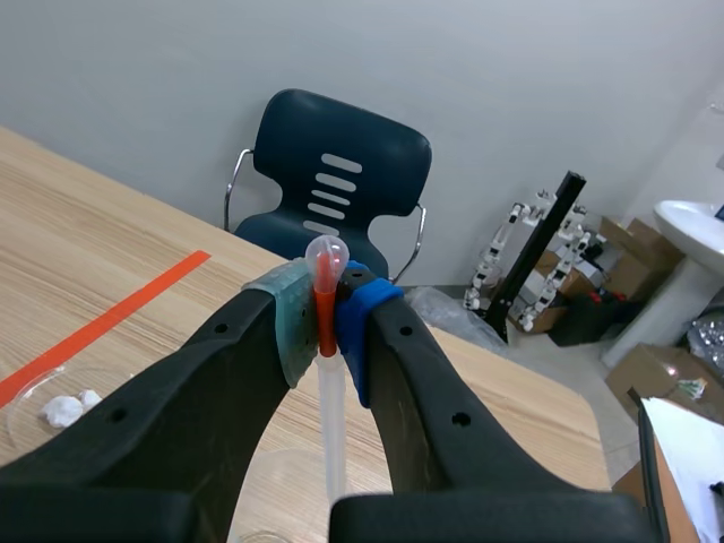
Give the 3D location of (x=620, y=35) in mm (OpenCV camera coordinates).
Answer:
(808, -752, 1405)

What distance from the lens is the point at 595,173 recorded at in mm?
1746

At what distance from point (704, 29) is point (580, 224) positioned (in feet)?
2.45

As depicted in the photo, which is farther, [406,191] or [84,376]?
[406,191]

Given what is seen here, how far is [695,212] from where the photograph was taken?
1.93 m

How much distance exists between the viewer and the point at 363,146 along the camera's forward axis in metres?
1.16

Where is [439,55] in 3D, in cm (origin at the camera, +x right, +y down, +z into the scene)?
(20.4, -62.2, 128.3)

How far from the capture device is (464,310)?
176.3 cm

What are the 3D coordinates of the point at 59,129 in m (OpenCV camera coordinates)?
(-0.786, -0.354, 1.107)

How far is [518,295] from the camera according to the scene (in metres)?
2.11

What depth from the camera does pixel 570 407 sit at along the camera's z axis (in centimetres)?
55.7

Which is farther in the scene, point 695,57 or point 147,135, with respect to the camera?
point 695,57

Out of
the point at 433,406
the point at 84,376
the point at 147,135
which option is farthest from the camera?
the point at 147,135

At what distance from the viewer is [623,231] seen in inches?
79.97

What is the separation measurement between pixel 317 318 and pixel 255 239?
44.34 inches

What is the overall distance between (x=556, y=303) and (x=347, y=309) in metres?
2.08

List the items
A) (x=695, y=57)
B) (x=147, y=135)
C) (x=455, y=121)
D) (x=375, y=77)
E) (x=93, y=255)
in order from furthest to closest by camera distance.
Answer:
1. (x=695, y=57)
2. (x=455, y=121)
3. (x=375, y=77)
4. (x=147, y=135)
5. (x=93, y=255)

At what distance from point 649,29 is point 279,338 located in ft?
5.92

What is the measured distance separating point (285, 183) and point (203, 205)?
28.9cm

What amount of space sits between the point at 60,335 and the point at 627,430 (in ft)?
6.37

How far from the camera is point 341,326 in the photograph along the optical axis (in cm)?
11.4

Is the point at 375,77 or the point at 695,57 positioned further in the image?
the point at 695,57

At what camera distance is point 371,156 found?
1.17 metres
